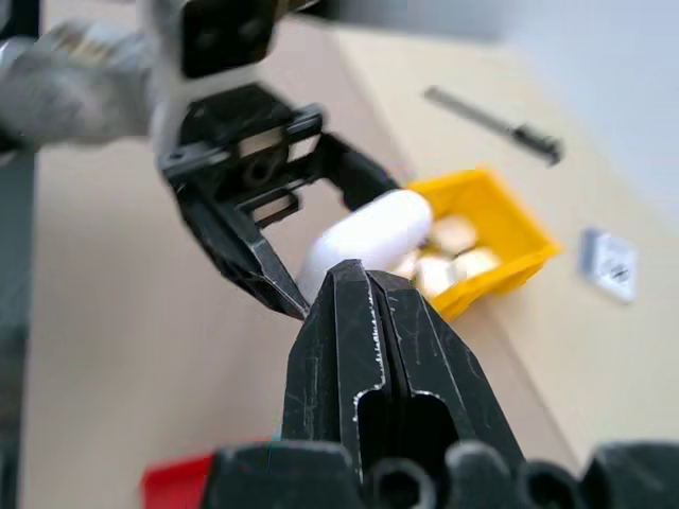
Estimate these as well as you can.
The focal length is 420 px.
Q: Given the spot at pixel (101,57) and the spot at pixel (577,420), return the one closer to the camera.
A: The spot at pixel (101,57) sits closer.
Q: For this image, determine the depth of the spot at pixel (234,152). In millimeters, please.
A: The camera is 171 mm from the spot at pixel (234,152).
Q: What's the camera's distance to the spot at pixel (160,41)? In millimeters, please.
A: Roughly 167 mm from the viewpoint.
Q: Looking at this photo, what's the depth of the spot at pixel (214,211)? In millimeters, please.
A: Approximately 165 mm.
Q: Judging by depth only, is the spot at pixel (475,328) nearer to the viewer than the spot at pixel (625,301)?
A: yes
Q: I need the actual distance from the spot at pixel (475,328) to the spot at pixel (101,57), not the on-screen one. In millimeters, please.
A: About 359 mm, straight-line.
Q: What's the 3D distance the spot at pixel (577,420) to the spot at pixel (234,152)? In millimeters, please.
A: The distance is about 384 mm.
Q: how far away is the spot at pixel (625,301) from the spot at pixel (160,41)
In millimeters, please.
A: My estimate is 531 mm.
